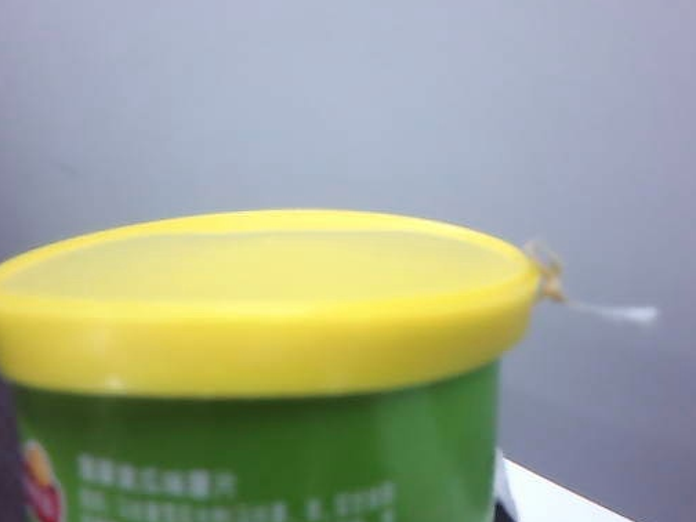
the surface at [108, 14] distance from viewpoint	112 cm
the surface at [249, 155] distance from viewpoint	100 cm
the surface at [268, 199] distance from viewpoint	101 cm
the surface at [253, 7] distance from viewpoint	85 cm
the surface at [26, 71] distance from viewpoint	150 cm
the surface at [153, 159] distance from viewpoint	123 cm
